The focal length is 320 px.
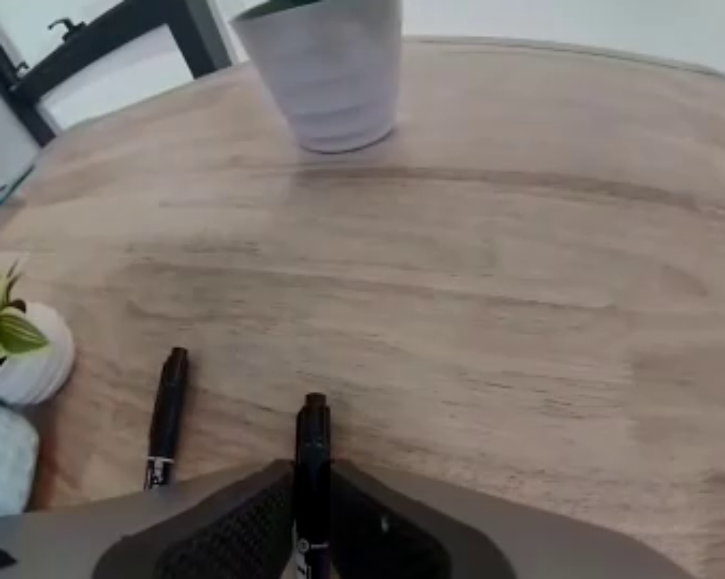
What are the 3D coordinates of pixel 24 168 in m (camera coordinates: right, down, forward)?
(-0.740, -0.292, 0.468)

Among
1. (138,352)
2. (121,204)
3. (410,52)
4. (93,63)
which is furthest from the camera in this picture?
(93,63)

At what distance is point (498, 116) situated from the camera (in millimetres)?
217

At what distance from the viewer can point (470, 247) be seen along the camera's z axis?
5.97 inches

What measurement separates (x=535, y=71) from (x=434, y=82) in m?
0.10

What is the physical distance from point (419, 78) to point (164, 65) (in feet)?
2.73

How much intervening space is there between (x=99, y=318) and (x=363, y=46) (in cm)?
22.4

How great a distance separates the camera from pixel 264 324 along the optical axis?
0.468 ft

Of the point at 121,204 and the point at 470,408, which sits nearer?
the point at 470,408

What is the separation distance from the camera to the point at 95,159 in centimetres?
33.5

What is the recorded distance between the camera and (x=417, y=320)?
0.13m

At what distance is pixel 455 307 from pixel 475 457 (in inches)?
2.33

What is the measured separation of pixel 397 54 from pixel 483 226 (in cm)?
11.8

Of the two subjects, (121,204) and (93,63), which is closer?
(121,204)

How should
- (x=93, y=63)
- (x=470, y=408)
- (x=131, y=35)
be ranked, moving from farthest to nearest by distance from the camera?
(x=93, y=63)
(x=131, y=35)
(x=470, y=408)

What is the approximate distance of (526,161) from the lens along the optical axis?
0.603 feet

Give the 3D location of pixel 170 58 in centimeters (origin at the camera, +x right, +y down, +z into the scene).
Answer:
(-48.7, -63.5, 67.2)

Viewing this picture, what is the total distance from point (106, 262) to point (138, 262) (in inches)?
1.52

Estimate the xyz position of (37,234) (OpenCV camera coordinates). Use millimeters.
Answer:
(-362, -69, 254)

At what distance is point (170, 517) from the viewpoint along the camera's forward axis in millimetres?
54

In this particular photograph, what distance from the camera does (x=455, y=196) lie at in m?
0.17

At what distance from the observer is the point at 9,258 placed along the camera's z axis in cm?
24.2

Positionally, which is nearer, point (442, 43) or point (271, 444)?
point (271, 444)
